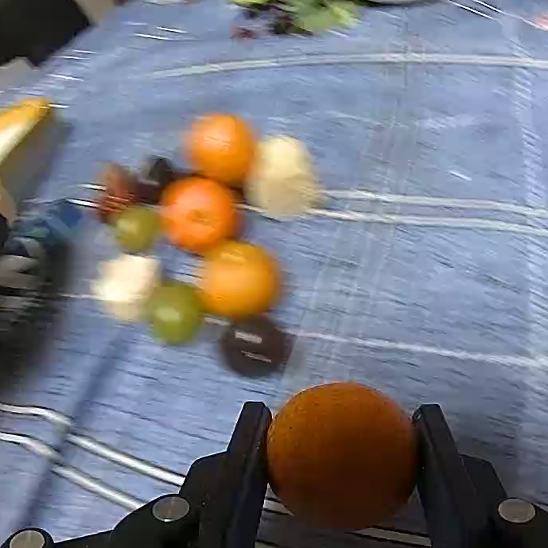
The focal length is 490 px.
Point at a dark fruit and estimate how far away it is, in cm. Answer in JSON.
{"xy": [254, 344], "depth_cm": 17.4}
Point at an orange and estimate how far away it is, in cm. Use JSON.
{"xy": [196, 208], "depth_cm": 21.5}
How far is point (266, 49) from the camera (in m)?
0.379
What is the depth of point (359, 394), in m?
0.114
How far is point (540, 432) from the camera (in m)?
0.149
